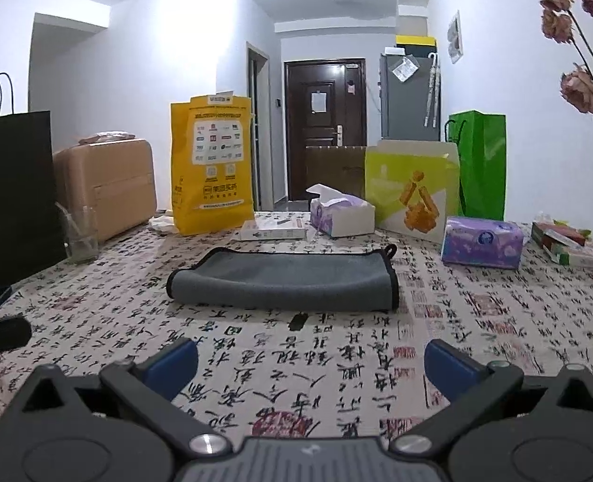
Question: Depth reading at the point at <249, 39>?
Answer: about 3.46 metres

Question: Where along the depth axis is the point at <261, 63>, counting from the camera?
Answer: about 4.02 metres

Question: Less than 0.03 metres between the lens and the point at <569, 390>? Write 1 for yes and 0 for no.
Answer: 0

